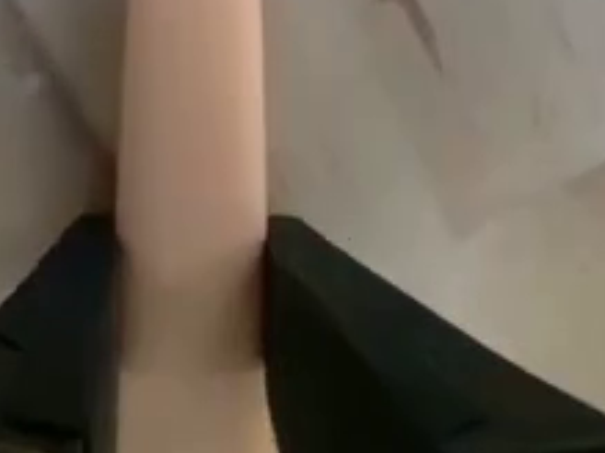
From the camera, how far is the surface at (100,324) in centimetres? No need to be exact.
8 centimeters
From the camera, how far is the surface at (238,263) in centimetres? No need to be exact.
10 centimeters
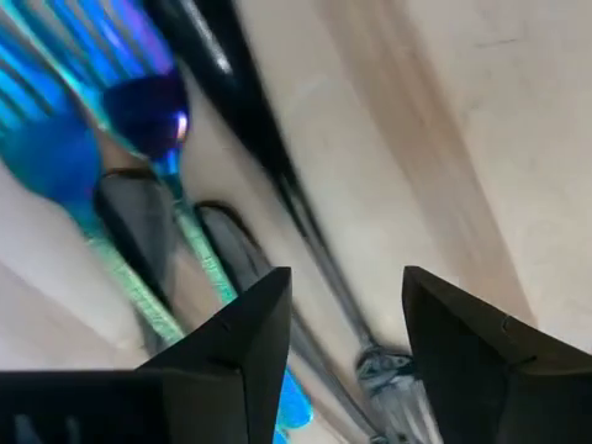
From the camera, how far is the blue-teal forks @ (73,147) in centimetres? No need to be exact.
11 centimeters
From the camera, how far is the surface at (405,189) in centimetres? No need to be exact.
12 centimeters
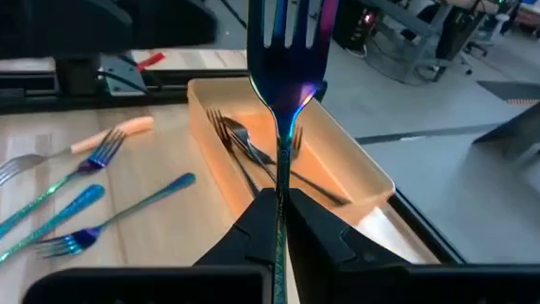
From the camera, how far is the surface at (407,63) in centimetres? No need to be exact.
334 centimeters
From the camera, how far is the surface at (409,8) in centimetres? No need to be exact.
327 centimeters
